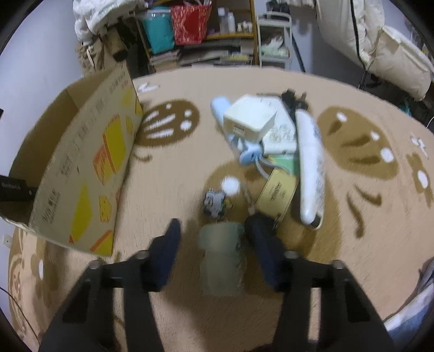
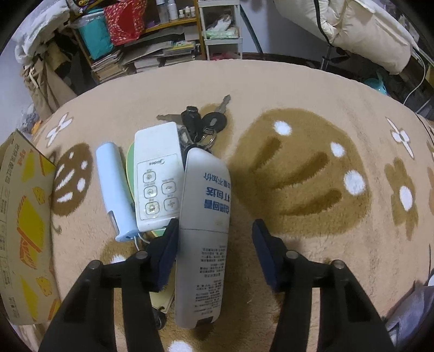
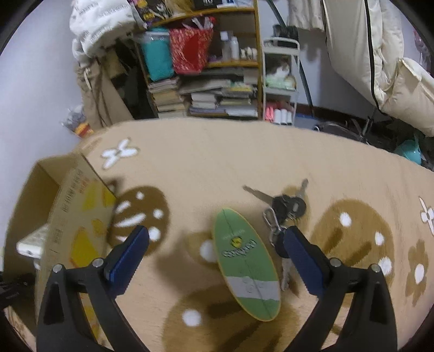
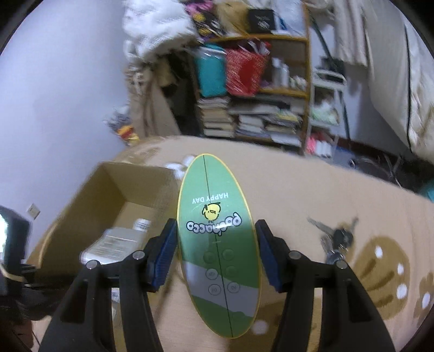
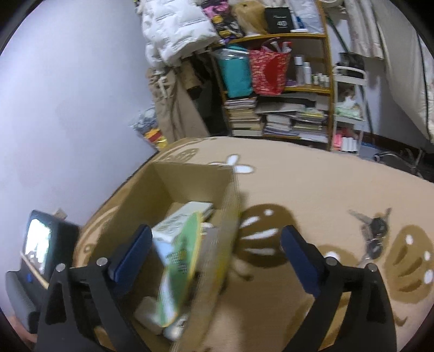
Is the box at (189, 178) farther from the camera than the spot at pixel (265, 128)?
No
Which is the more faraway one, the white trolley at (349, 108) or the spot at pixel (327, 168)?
white trolley at (349, 108)
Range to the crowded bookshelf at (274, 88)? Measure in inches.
28.8
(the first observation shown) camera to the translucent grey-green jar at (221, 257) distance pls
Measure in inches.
3.7
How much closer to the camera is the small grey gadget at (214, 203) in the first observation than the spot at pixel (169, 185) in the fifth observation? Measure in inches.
4.7
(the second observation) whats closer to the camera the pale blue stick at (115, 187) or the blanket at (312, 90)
pale blue stick
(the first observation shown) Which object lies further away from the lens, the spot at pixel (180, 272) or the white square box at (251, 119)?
white square box at (251, 119)
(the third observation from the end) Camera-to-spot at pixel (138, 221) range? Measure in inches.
8.1
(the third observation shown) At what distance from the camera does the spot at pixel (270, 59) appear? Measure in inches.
29.1
